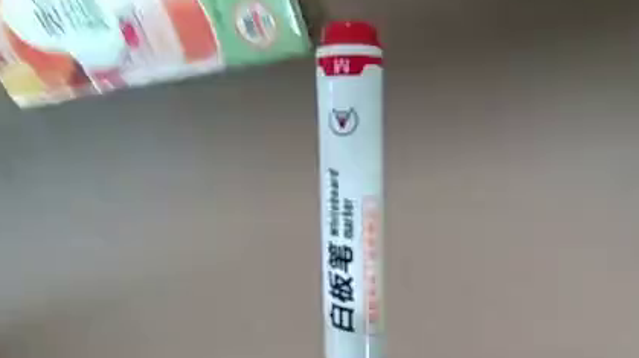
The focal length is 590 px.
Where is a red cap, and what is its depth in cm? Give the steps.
Location: (337, 32)
Edges: (324, 32), (377, 34)
Apparent size = √((377 − 324)² + (34 − 32)²) = 53 px
Real size ≈ 1.1 cm
Depth = focal length × real size ÷ apparent size = 590 × 1.1 ÷ 53 = 12.2 cm
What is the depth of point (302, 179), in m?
0.46
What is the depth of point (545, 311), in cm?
49.3
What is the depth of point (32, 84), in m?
0.44
